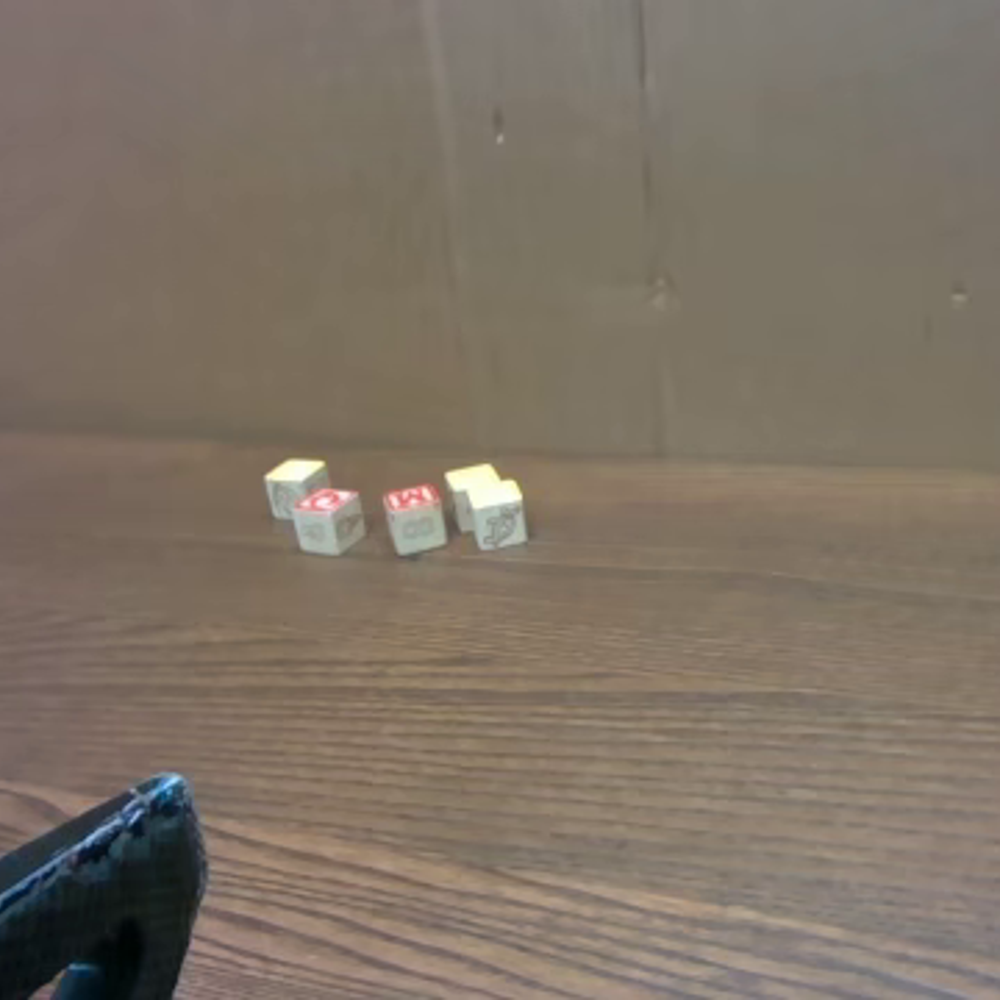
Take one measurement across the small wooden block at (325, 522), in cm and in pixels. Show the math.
Physical span ≈ 4.1 cm
Edge pixels: (295, 522), (365, 522)
Apparent span = 365 - 295 = 70 px
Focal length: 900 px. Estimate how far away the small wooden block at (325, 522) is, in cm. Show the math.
Depth = focal length * physical span / apparent span = 900 * 4.1 / 70 = 52.7 cm
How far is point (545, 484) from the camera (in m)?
0.630
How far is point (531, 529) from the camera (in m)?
0.568
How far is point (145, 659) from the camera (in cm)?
46.3
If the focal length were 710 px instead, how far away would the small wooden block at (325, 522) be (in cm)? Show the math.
Depth = focal length * physical span / apparent span = 710 * 4.1 / 70 = 41.6 cm
